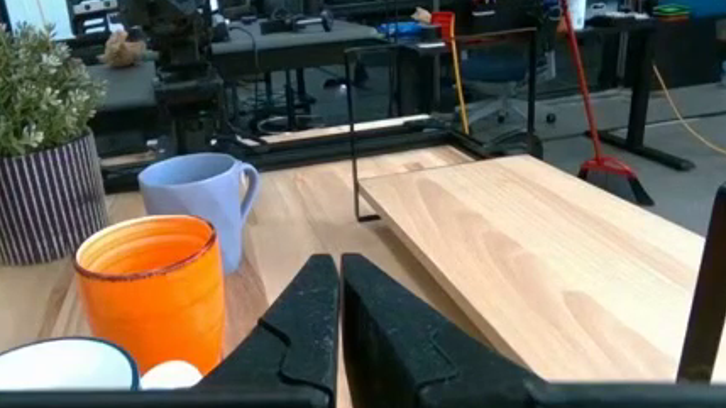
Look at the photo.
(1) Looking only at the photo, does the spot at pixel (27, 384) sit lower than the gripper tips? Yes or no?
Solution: Yes.
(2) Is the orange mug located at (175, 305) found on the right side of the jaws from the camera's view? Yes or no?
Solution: no
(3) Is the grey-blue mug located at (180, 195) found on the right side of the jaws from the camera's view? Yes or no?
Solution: no
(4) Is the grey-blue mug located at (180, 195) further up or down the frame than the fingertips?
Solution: In the frame, the grey-blue mug located at (180, 195) appears further up.
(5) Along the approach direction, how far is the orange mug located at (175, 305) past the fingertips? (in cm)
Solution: Still 17.3 cm.
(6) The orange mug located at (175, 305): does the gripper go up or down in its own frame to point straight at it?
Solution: In the gripper's own frame, the vertical direction toward the orange mug located at (175, 305) is down.
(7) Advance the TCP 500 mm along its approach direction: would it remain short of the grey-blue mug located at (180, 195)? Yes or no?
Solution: no
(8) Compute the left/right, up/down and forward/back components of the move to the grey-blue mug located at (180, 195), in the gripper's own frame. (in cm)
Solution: The gripper should go 10.2 cm to the left, 11.2 cm down and 32.4 cm forward.
